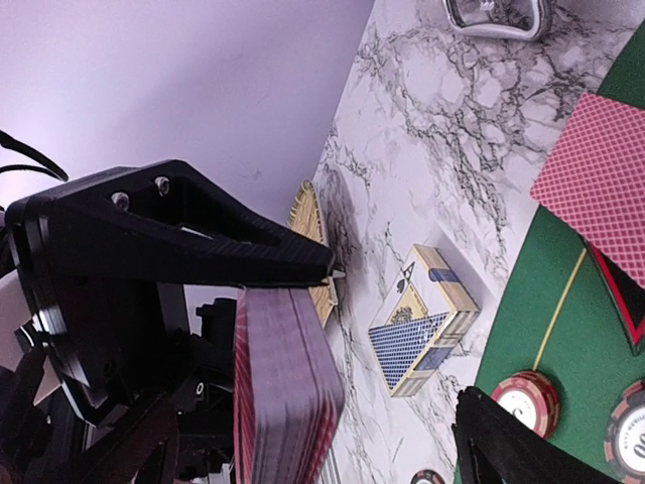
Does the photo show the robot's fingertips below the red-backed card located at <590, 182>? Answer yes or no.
yes
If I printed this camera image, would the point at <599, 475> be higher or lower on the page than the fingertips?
lower
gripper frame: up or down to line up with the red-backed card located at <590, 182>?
up
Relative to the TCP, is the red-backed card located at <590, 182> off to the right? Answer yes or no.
yes
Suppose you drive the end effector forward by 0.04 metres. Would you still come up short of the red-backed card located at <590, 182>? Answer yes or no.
yes
